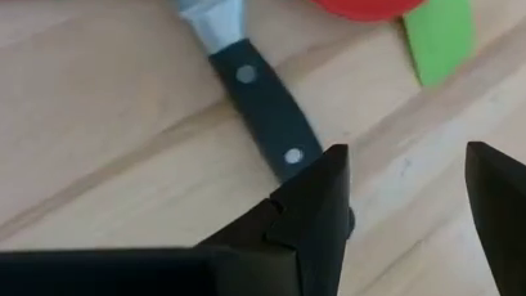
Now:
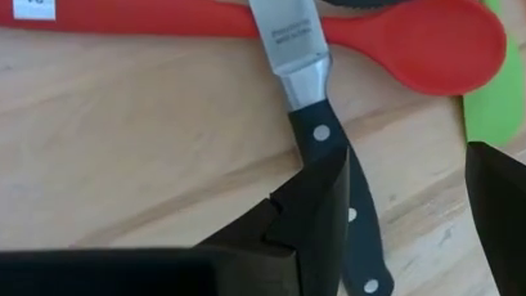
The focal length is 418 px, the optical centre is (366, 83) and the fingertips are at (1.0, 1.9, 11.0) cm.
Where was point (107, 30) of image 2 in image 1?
out of view
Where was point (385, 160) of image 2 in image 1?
[331, 97]
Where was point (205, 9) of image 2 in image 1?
out of view
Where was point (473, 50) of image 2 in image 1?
out of view
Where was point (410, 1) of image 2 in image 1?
out of view
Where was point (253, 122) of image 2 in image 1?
[175, 75]
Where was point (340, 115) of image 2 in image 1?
[269, 54]
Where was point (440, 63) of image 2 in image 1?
out of view
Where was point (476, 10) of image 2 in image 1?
out of view
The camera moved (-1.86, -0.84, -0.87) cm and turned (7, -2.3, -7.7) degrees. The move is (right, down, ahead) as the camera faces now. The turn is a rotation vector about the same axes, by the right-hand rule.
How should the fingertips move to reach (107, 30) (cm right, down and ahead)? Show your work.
In image 1: out of view, so can't triangulate
Depth ≈ 12.6 cm
Right of the camera = (x - centre x) * depth / focal length = (107 - 366) * 12.6 / 418 = -7.8 cm
Down from the camera = (y - centre y) * depth / focal length = (30 - 83) * 12.6 / 418 = -1.6 cm
Offset = (right, down, depth) - fingertips = (-7.8, -1.6, 12.6) - (1.0, 1.9, 11.0) = (-8.8, -3.5, 1.6) cm
Is that point where the fingertips would close? no
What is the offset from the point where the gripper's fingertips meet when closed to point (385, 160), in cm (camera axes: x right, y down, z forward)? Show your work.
In image 1: (331, 97)
Lens distortion: small
Corrected for the turn = (331, 97) rotated by (-7, 2.3, 7.7) degrees = (343, 145)
Disparity in x = 343 - 385 = -42 px
Pixels from centre = 343 - 366 = -23 px
Depth = (focal length * move right - pixels from centre * move ahead) / disparity = (418 * (-1.86) - (-23) * (-0.87)) / (-42) = (-777.48 - 20.01) / (-42) = -797.49 / (-42) = 19.0 cm
Right of the camera = (x - centre x) * depth / focal length = (385 - 366) * 19.0 / 418 = 0.9 cm
Down from the camera = (y - centre y) * depth / focal length = (160 - 83) * 19.0 / 418 = 3.5 cm
Offset = (right, down, depth) - fingertips = (0.9, 3.5, 19.0) - (1.0, 1.9, 11.0) = (-0.1, 1.6, 8.0) cm
Is that point where the fingertips would close? no
